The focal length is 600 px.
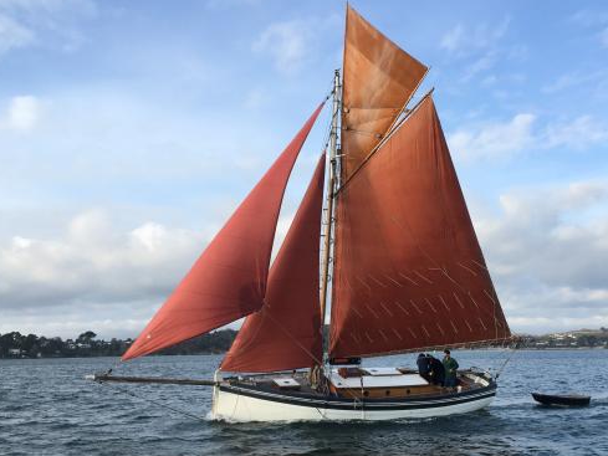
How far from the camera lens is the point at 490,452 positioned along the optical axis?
20.7 m

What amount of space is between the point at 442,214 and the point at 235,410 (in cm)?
1313

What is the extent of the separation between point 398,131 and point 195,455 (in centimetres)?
1676

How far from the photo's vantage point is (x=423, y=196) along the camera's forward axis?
2854 centimetres

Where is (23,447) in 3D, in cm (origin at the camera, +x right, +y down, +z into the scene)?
(-1054, 826, 2220)

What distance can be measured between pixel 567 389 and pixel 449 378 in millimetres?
26542

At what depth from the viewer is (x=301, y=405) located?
2458 centimetres

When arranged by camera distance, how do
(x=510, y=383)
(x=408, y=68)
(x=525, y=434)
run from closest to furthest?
(x=525, y=434)
(x=408, y=68)
(x=510, y=383)

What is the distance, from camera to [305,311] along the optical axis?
25.7 meters

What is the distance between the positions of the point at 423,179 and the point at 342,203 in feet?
13.1

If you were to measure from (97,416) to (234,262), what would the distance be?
14.8 metres

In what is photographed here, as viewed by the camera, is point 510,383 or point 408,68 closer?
point 408,68

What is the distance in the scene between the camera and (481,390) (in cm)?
2971

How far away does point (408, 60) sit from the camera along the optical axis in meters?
29.2

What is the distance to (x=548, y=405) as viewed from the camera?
34.6 m

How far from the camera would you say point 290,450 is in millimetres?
20450

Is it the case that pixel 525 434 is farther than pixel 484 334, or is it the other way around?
pixel 484 334

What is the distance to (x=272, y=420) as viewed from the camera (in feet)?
80.7

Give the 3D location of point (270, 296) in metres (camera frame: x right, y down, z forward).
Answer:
(-1.38, 2.82, 24.80)

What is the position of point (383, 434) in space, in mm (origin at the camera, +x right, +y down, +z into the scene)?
(3172, 8223, 23886)

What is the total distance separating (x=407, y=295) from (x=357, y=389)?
16.8 ft

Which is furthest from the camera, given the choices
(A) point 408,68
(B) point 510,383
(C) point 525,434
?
(B) point 510,383
